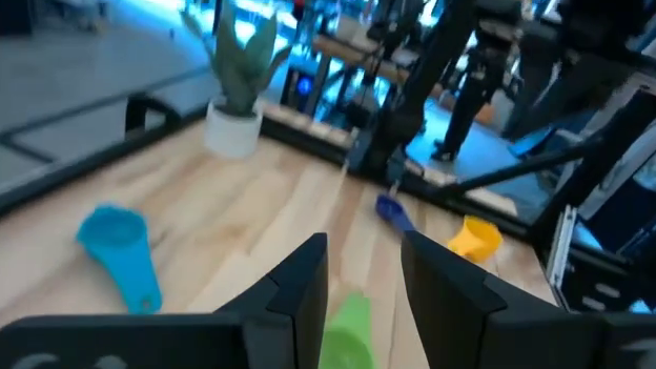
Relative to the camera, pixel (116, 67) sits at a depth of 281.7 centimetres.
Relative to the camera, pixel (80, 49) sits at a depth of 292.5 centimetres.
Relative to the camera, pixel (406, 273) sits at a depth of 10.0 centimetres.
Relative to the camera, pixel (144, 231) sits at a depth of 38.1 centimetres.
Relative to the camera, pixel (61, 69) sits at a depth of 248.1 centimetres.
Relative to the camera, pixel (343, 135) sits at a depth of 83.8 centimetres.
